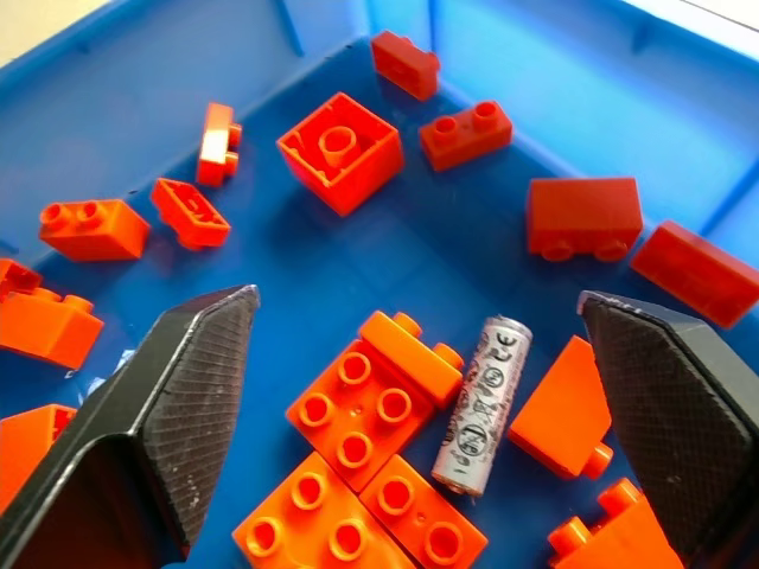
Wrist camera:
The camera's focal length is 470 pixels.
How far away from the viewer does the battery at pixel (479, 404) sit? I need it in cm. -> About 12.4 centimetres.
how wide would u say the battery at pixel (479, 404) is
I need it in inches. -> About 0.5 inches.
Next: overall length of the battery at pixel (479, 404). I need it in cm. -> About 4.8 centimetres.
